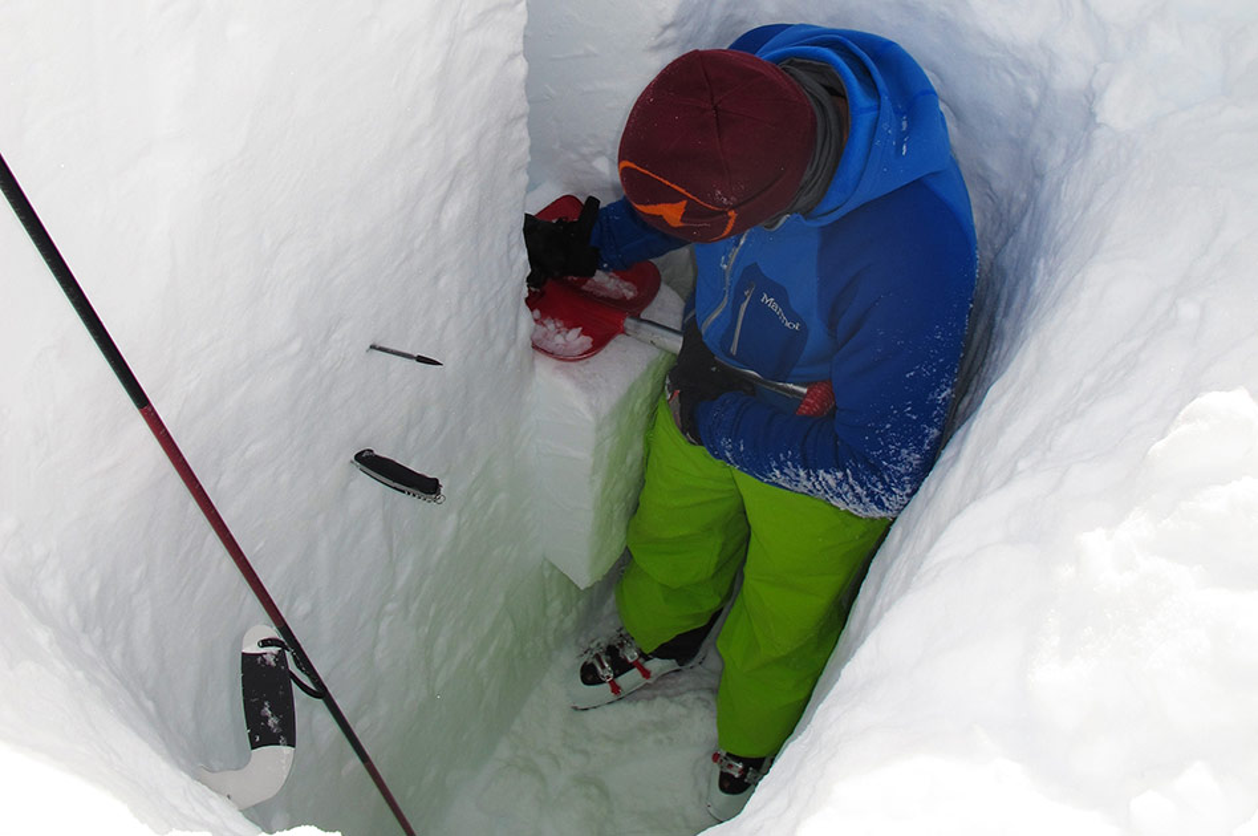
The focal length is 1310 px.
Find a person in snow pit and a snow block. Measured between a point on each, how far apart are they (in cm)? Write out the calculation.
Person in snow pit: at (791, 307), depth ≈ 209.4 cm
Snow block: at (596, 443), depth ≈ 237.0 cm
Offset across the image ≈ 39.1 cm
Depth offset = 237.0 - 209.4 = 27.6 cm
Straight-line distance = √(offset across the image² + depth offset²) = √(39.1² + 27.6²) = 47.9 cm
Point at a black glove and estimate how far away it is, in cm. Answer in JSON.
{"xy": [698, 381], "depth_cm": 234.1}
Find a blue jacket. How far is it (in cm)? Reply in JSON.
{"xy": [839, 292], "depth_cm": 200.4}
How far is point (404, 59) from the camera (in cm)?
172.2
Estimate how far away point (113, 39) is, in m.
1.410
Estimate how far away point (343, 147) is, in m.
1.691
